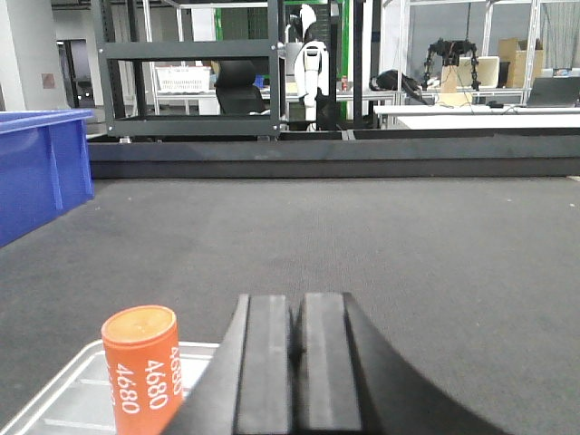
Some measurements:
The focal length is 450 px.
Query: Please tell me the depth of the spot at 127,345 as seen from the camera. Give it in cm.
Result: 27.9 cm
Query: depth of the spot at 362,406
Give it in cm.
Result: 7.1 cm
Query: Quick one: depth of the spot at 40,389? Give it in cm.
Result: 36.0 cm
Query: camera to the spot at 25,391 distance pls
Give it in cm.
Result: 35.8 cm
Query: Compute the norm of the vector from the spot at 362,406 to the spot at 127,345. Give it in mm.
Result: 242 mm
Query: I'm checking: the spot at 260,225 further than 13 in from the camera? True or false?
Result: true
